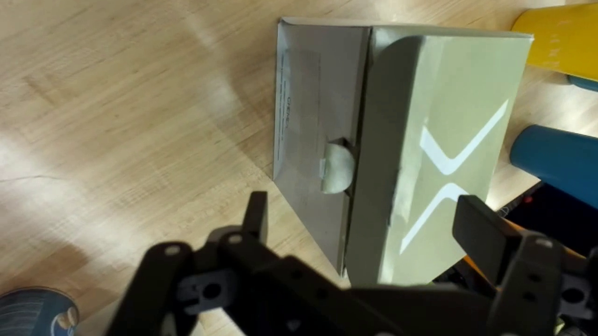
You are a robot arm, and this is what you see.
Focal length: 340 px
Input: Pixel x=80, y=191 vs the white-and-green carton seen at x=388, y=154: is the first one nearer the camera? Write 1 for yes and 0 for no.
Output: 0
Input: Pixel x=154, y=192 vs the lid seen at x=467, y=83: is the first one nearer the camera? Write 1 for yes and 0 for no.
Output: 0
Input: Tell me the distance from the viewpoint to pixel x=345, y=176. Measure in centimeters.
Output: 19.4
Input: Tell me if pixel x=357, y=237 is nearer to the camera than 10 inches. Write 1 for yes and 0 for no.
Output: 1
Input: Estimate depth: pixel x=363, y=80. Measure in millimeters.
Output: 178
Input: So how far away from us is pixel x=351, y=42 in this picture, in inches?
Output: 7.2
